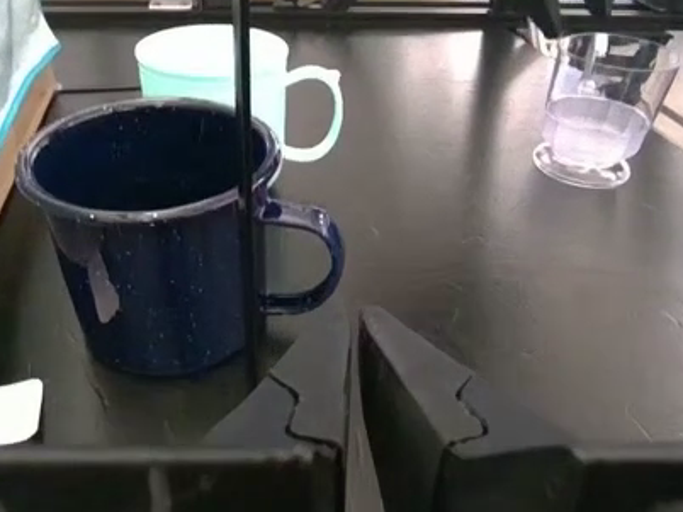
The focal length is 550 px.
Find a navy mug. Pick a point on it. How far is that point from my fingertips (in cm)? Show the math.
Where the fingertips would meet: at (354, 335), depth ≈ 11.0 cm
Navy mug: at (163, 233), depth ≈ 19.1 cm
Forward = object depth - fingertip depth = 19.1 - 11.0 = 8.1 cm
Right of the fingertips ≈ -5.8 cm
Down from the fingertips ≈ -2.1 cm
Straight-line distance = √(forward² + right² + down²) = √(8.1² + (-5.8)² + (-2.1)²) = 10.2 cm
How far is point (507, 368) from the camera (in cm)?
25.2
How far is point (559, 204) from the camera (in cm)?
36.4
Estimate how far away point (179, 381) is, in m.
0.238
